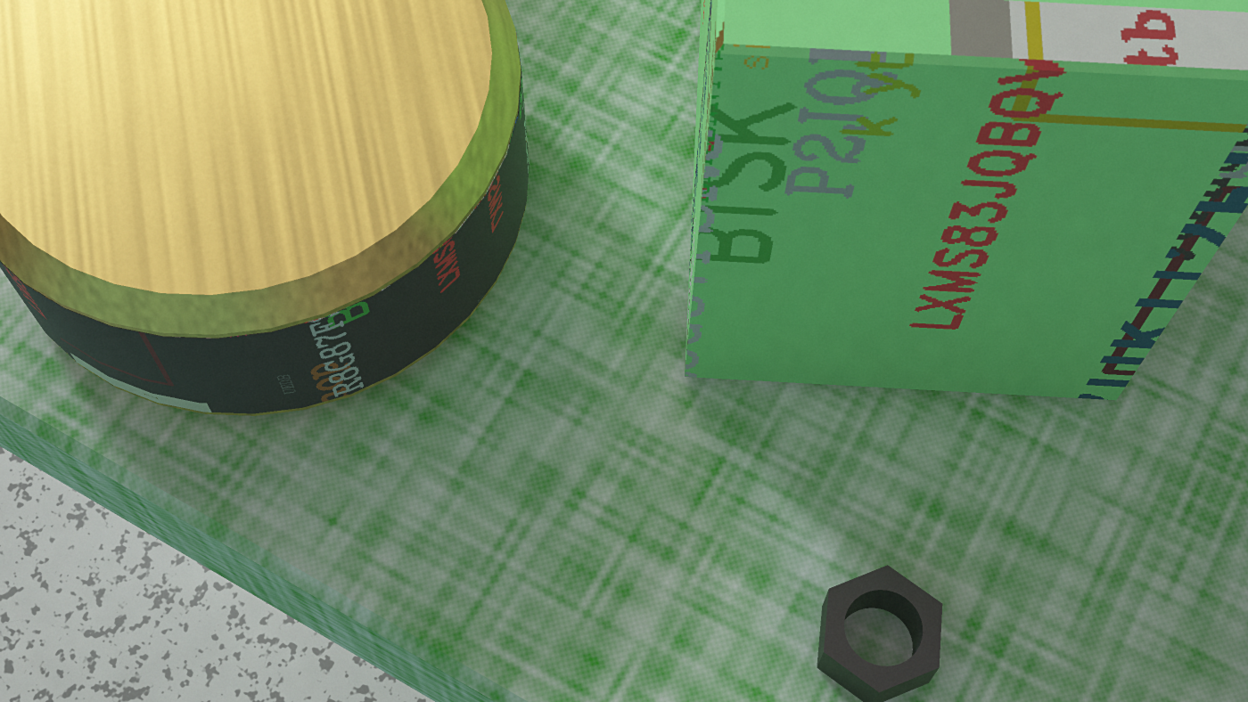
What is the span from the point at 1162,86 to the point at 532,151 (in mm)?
119

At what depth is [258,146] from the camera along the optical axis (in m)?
0.23

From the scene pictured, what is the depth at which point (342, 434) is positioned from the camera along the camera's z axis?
24.7 centimetres

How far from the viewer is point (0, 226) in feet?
0.73

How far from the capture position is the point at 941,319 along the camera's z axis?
0.751 feet

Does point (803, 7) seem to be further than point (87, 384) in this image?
No

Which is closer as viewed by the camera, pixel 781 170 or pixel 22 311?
pixel 781 170

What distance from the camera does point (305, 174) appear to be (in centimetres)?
22.6

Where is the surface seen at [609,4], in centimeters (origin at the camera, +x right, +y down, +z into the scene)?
(-0.3, -6.1, 28.4)

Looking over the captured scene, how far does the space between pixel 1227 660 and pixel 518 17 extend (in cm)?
15.6

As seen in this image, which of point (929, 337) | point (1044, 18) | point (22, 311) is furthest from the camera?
point (22, 311)

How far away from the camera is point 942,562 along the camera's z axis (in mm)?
238

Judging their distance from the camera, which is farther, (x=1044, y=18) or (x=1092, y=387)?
(x=1092, y=387)

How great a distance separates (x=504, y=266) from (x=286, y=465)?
0.150ft

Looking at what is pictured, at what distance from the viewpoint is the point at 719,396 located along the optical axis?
0.25 m

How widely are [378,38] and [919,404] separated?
0.10m

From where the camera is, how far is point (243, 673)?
3.681 ft

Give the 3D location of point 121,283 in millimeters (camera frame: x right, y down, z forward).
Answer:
(-68, -9, 218)

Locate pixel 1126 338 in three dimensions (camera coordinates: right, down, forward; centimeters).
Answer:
(7.2, -0.2, 23.1)

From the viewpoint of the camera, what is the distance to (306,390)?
23.9 centimetres

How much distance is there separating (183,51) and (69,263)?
0.122 feet

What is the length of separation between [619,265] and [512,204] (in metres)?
0.02

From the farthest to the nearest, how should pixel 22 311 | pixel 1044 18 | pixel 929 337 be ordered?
pixel 22 311
pixel 929 337
pixel 1044 18
